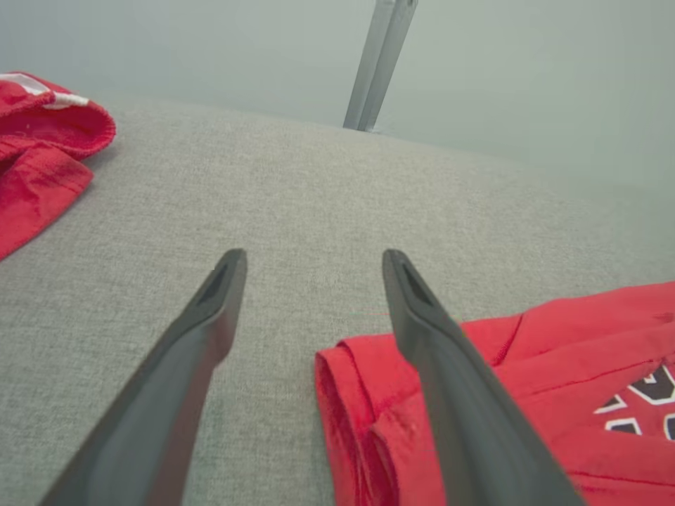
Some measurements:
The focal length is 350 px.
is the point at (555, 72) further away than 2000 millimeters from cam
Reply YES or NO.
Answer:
NO.
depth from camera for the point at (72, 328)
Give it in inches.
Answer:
Roughly 5.8 inches.
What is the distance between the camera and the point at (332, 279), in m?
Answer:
Estimated at 0.209 meters.
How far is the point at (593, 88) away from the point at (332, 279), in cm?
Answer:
It comes to 84.1 centimeters.
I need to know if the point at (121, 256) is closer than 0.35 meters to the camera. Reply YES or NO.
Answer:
YES.
